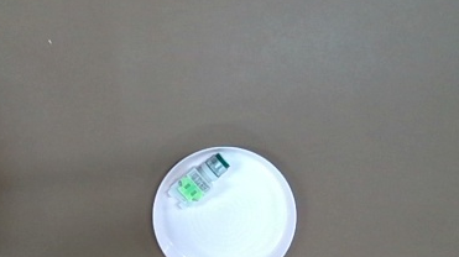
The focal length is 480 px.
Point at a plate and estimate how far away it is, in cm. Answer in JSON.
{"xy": [239, 242], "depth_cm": 63.6}
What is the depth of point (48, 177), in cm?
64.5
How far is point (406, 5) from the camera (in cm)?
58.3
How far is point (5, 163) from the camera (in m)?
0.646
